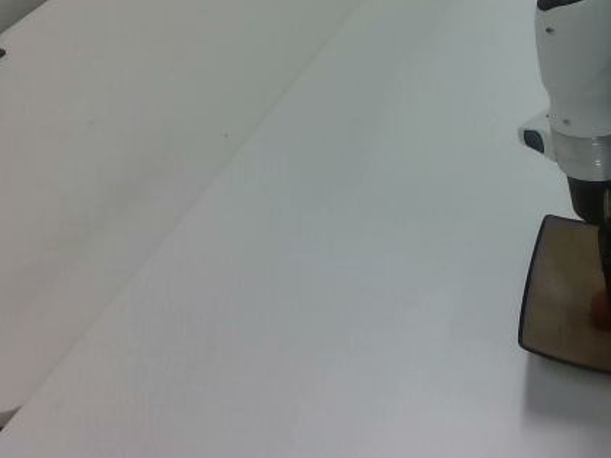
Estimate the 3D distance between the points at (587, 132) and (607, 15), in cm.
10.6
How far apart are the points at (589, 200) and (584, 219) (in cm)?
2.7
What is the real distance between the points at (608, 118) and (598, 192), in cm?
8.0
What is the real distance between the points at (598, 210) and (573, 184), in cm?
3.2
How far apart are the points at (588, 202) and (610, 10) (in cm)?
18.9
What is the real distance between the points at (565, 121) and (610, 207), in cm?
9.7
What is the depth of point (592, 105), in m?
0.745
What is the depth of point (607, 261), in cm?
80.0
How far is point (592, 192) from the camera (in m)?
0.798
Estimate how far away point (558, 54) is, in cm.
73.0
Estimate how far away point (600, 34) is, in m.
0.710
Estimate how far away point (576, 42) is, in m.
0.716
